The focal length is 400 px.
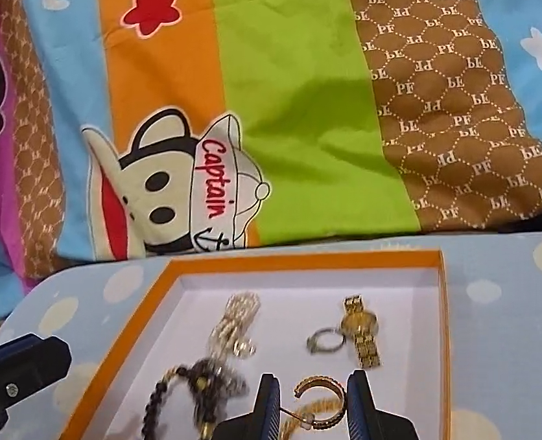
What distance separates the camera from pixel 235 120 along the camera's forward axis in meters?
0.401

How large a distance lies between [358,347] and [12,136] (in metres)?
0.570

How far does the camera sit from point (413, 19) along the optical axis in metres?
0.366

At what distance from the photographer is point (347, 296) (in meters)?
0.267

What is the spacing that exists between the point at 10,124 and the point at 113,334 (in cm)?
42.5

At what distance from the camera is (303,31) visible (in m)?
0.381

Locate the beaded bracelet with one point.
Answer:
[176,411]

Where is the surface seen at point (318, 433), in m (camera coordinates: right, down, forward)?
(0.023, 0.109, 0.185)

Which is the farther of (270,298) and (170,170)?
(170,170)

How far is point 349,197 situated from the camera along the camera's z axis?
38.1cm

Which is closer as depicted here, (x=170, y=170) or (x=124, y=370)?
(x=124, y=370)

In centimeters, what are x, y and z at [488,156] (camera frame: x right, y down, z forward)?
(18.0, -6.0, 30.3)

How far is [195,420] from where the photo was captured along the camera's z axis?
0.672 ft

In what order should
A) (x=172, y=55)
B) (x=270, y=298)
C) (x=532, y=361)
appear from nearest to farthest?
(x=532, y=361)
(x=270, y=298)
(x=172, y=55)

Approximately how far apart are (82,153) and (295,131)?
252mm

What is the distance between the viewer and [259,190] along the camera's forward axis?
0.414 metres

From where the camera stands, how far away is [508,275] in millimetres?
243

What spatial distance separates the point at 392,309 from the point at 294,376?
7.7 centimetres
